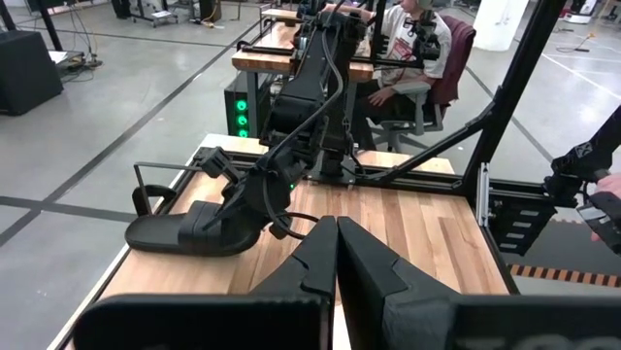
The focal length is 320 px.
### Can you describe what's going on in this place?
A black robot arm is mounted at a wooden work table in a large room with a grey floor. Behind it, someone sits in an office chair near another wooden table. Black metal framing and other equipment stand around the area.

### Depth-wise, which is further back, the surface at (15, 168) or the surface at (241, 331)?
surface at (15, 168)

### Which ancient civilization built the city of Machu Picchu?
The Inca

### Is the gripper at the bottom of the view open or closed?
Closed

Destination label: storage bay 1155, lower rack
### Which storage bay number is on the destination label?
The label says storage bay 1155.

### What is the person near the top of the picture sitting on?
An office chair

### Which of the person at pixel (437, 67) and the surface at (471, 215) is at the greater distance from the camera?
person at pixel (437, 67)

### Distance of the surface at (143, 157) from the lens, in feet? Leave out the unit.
8

